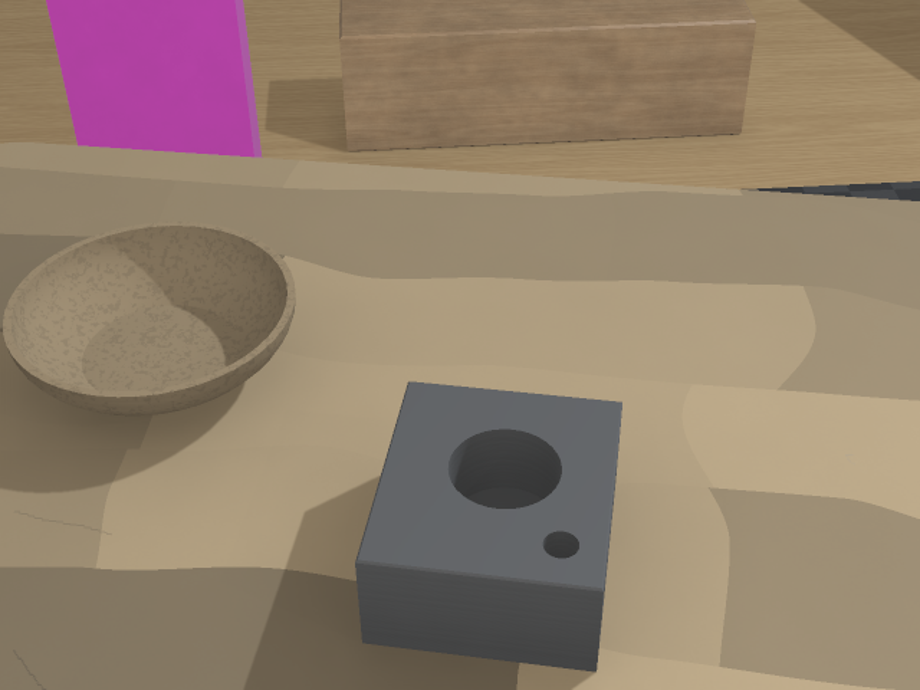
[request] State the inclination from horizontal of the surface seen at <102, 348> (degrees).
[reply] 0°
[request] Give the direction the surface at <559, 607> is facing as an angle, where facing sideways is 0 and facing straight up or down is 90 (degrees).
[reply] 0°
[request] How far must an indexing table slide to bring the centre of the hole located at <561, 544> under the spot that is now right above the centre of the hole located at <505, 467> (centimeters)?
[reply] 2.7cm
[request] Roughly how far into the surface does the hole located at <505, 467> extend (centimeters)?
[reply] 2.0cm
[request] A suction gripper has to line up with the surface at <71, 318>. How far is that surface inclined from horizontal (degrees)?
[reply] 36°
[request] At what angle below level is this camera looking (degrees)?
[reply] 39°
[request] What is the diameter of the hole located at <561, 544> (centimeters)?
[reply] 0.8cm
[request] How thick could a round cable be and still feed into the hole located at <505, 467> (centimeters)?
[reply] 2.7cm
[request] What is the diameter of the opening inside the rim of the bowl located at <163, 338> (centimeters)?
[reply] 7.7cm
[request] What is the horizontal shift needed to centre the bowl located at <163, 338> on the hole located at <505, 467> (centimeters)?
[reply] 12.3cm
